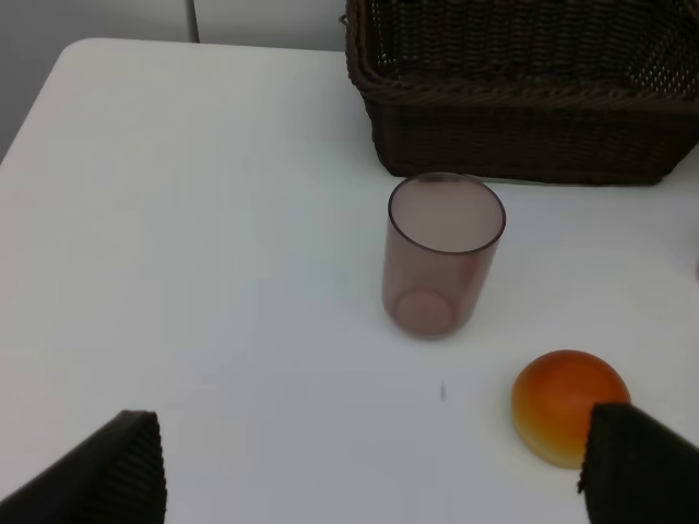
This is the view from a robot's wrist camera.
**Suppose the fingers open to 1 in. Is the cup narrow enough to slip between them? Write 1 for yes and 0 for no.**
0

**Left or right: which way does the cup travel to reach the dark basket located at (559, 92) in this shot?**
Right.

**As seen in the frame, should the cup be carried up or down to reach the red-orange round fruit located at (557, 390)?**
Down.

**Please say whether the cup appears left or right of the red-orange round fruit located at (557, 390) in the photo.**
Left.

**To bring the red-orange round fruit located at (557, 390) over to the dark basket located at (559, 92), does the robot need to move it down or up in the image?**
Up.

